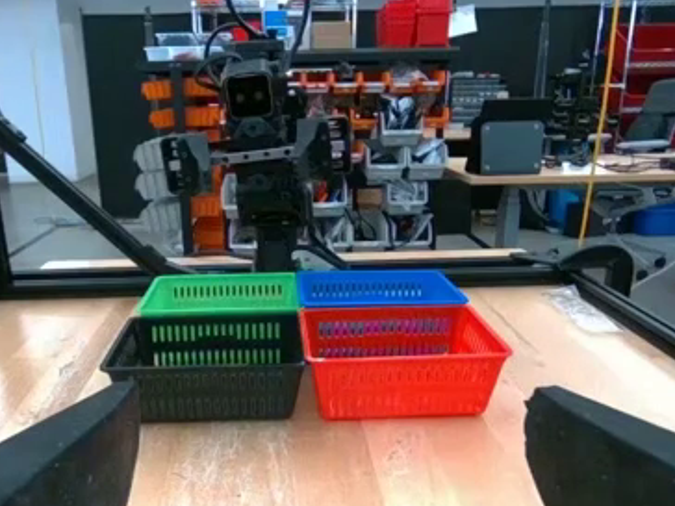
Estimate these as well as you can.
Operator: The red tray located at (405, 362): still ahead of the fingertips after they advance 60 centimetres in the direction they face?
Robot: Nope.
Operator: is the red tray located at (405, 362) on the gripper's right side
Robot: Yep.
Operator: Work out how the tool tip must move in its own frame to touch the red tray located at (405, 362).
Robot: Right 8.4 centimetres; down 13.3 centimetres; forward 29.2 centimetres.
